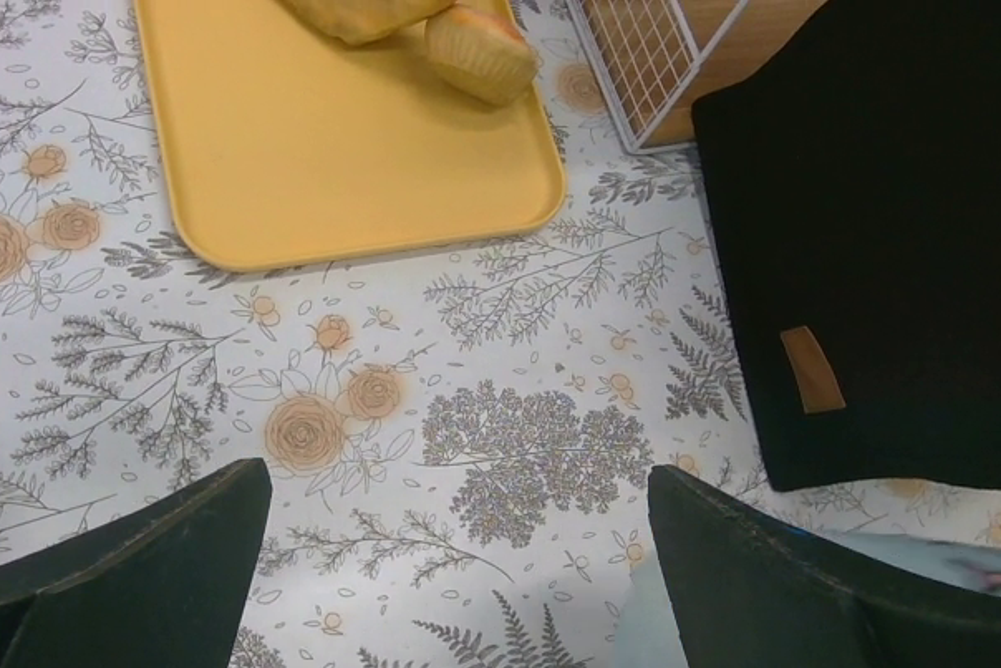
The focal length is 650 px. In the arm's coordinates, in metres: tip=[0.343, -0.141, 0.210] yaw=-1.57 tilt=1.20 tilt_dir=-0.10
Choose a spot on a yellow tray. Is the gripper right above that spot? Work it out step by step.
Yellow tray: pixel (312, 150)
Where the gripper would land: (370, 547)
Gap right in the image ≈ -0.044 m
Gap up in the image ≈ 0.218 m
Image right, in the arm's axes = (cos(yaw), sin(yaw)) = (cos(-1.57), sin(-1.57)) = (0.001, -1.000)
Image up, in the arm's axes = (-sin(yaw), cos(yaw)) = (1.000, 0.001)
Move = gap right · image right + gap up · image up = -0.044 · (0.001, -1.000) + 0.218 · (1.000, 0.001) = (0.218, 0.044) m
Goal = tip + move = (0.343, -0.141) + (0.218, 0.044) = (0.561, -0.097) m
Length of the move = √(0.218² + 0.044²) = 0.222 m
Lined up (within 0.02 m)? 0.222 ≥ 0.02, so no
